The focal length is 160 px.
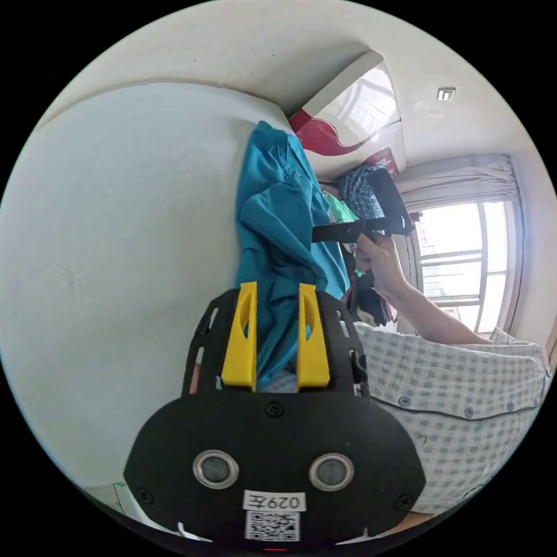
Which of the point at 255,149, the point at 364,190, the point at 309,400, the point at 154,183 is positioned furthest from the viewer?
the point at 364,190

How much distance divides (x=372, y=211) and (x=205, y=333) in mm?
1142

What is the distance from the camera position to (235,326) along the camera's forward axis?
0.084 metres

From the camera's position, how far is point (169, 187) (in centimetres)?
15.3

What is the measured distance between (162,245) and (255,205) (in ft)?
0.408

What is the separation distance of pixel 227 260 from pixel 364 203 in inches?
40.93

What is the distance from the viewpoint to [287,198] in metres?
0.221

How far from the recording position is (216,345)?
73 mm

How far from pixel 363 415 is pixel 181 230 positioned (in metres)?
0.224

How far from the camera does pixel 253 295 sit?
0.350 ft

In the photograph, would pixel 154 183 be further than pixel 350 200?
No

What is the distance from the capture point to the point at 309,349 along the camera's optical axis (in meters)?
0.073

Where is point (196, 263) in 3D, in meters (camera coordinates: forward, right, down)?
(0.181, -0.103, -0.025)

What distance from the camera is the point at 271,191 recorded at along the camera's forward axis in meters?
0.218

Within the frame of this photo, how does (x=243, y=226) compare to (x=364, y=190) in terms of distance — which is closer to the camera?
(x=243, y=226)

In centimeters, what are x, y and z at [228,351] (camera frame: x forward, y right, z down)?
(7.1, -2.6, 3.2)

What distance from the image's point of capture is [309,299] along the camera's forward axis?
0.103 metres

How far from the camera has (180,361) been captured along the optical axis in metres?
0.157

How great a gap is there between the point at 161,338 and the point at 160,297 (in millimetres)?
46

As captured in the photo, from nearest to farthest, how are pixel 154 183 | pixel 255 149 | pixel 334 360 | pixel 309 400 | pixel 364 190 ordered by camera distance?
pixel 309 400 → pixel 334 360 → pixel 154 183 → pixel 255 149 → pixel 364 190

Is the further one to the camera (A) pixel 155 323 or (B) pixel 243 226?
(B) pixel 243 226

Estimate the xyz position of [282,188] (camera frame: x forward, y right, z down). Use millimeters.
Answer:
(221, 0, -143)

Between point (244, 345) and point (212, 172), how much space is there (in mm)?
241
